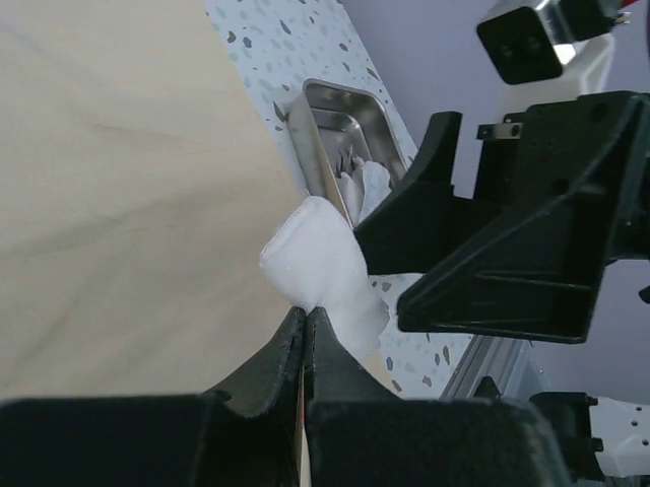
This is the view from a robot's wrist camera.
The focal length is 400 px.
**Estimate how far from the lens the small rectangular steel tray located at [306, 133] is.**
approximately 45.4cm

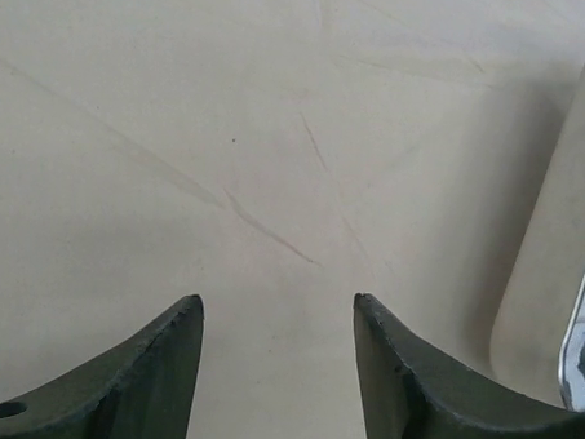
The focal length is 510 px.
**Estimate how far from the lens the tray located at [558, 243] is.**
approximately 25.0cm

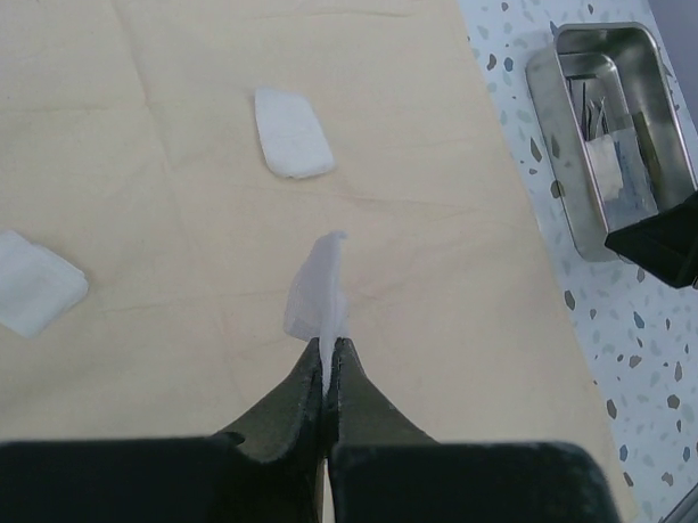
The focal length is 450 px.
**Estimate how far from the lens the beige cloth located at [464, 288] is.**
approximately 38.1cm

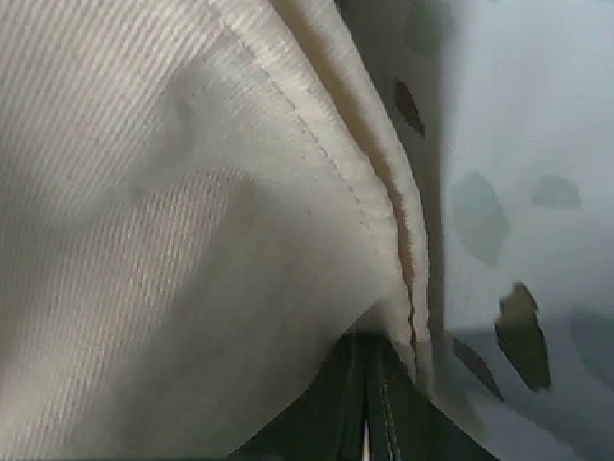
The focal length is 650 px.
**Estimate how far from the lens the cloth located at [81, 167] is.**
approximately 9.6cm

